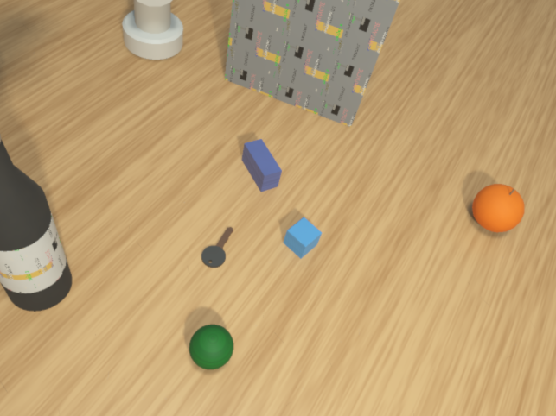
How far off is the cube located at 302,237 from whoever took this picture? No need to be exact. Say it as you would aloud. five hundred eighty-three millimetres
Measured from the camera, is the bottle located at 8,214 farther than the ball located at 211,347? no
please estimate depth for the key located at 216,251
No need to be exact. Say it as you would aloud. five hundred eighty-five millimetres
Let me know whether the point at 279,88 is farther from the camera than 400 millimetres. yes
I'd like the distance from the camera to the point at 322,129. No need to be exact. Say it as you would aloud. seven hundred thirty-two millimetres
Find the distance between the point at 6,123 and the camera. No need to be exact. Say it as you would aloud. six hundred forty-eight millimetres
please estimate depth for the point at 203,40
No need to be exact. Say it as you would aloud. eight hundred four millimetres
